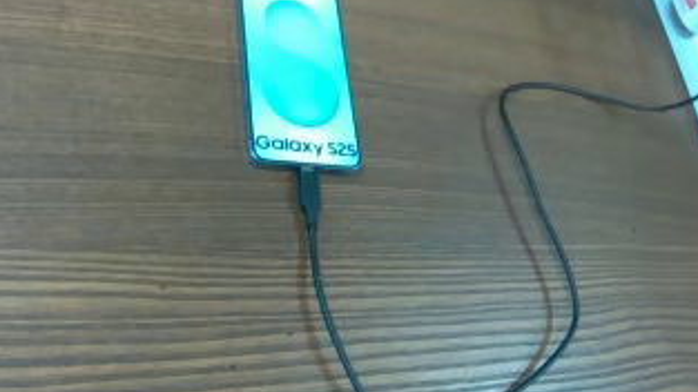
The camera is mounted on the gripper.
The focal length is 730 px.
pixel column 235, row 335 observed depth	36.7 cm
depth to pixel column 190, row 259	37.3 cm
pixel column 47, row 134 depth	36.6 cm
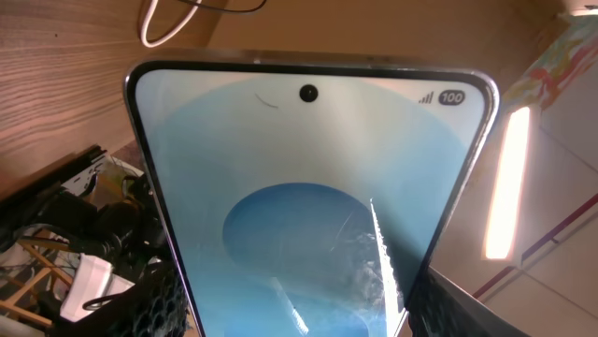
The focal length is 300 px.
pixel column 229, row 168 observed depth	6.7 cm
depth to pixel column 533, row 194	194.3 cm
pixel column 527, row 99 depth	213.0 cm
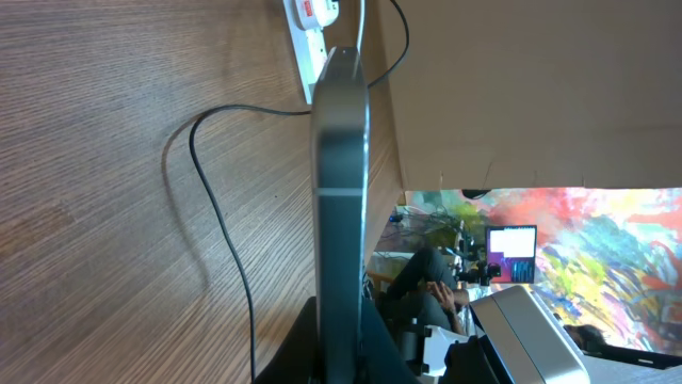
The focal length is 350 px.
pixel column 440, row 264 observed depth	189.3 cm
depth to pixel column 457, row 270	215.7 cm
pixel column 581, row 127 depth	73.5 cm
